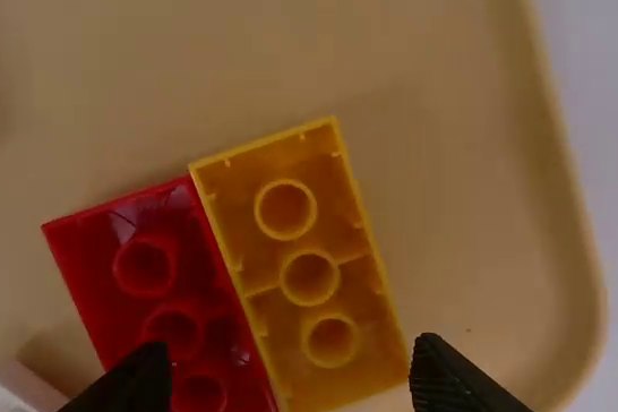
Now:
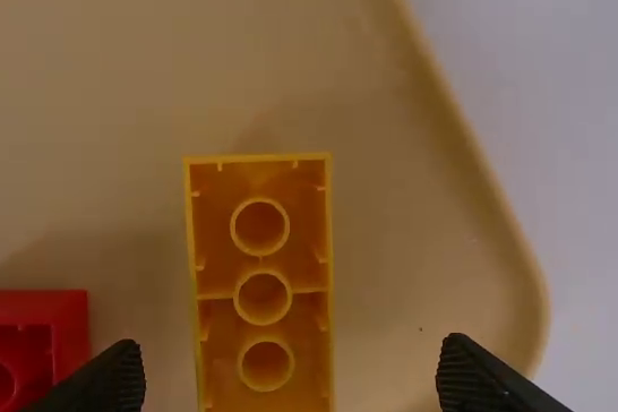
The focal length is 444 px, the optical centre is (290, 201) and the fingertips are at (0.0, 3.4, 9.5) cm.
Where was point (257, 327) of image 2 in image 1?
[312, 307]
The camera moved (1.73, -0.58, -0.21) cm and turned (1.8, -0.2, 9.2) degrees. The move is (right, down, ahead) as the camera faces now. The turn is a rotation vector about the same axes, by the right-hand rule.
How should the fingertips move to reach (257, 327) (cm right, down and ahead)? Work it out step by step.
In image 1: (312, 307)
Lens distortion: small
Without the rotation = (312, 307) rotated by (-1.8, 0.2, -9.2) degrees = (332, 317)
Disparity in x = 332 - 257 = 75 px
Pixels from centre = 332 - 290 = 42 px
Depth = (focal length · move right - pixels from centre · move ahead) / disparity = (444 · 1.73 - 42 · (-0.21)) / 75 = (768.12 - (-8.82)) / 75 = 776.94 / 75 = 10.4 cm
Right of the camera = (x - centre x) · depth / focal length = (257 - 290) · 10.4 / 444 = -0.8 cm
Down from the camera = (y - centre y) · depth / focal length = (327 - 201) · 10.4 / 444 = 3.0 cm
Offset = (right, down, depth) - fingertips = (-0.8, 3.0, 10.4) - (0.0, 3.4, 9.5) = (-0.8, -0.4, 0.9) cm
If I closed now, would that point be between the fingertips? maybe
